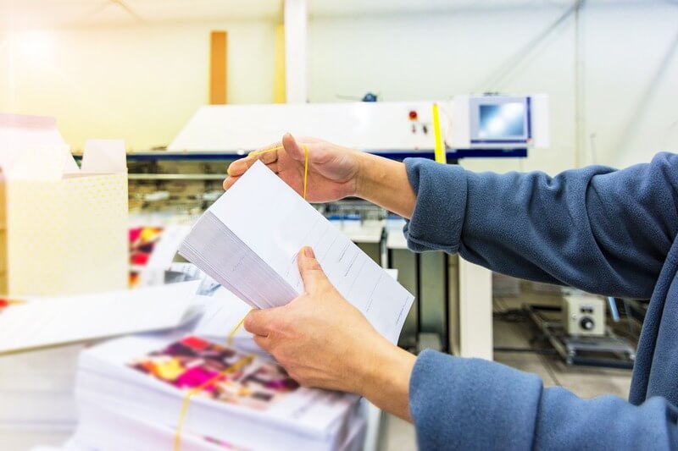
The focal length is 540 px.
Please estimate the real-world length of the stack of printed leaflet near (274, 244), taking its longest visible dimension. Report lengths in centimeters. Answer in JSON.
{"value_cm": 21.8}
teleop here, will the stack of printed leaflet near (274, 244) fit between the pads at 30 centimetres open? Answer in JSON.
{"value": true}
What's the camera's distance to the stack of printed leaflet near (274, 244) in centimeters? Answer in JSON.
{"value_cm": 51.3}
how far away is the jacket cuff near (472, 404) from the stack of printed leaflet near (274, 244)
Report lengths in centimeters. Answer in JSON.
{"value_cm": 22.9}
